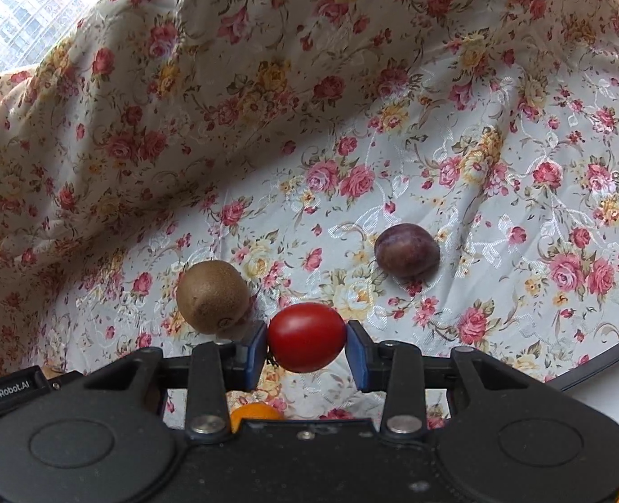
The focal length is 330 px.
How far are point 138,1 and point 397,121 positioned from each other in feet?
0.725

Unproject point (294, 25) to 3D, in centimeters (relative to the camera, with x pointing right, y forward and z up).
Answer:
(-1.0, 19.7, 15.9)

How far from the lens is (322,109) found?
0.859ft

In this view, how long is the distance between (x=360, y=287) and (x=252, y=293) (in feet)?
0.269

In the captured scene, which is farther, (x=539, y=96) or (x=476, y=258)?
(x=539, y=96)

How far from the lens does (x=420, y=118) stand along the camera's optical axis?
0.238 metres

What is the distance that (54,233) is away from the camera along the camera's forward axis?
269 millimetres

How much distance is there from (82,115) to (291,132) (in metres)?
0.183

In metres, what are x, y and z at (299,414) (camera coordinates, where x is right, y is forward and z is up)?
(-0.007, 0.210, -0.111)

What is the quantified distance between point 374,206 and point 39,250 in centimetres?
34.3

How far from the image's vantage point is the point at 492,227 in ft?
0.696

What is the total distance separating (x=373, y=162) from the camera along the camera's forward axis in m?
0.250

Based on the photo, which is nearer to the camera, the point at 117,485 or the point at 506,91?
the point at 117,485

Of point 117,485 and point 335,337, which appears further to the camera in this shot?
point 335,337

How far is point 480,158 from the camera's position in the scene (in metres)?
0.218

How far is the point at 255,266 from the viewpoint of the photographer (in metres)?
0.258

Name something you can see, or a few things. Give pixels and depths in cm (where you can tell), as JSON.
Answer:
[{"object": "flowered cloth", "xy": [164, 131], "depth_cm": 24.1}, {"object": "orange fruit", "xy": [254, 415]}, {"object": "red tomato", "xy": [306, 336], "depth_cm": 12.3}, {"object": "plum", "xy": [406, 251], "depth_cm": 19.8}]

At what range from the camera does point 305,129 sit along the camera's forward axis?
0.896 feet
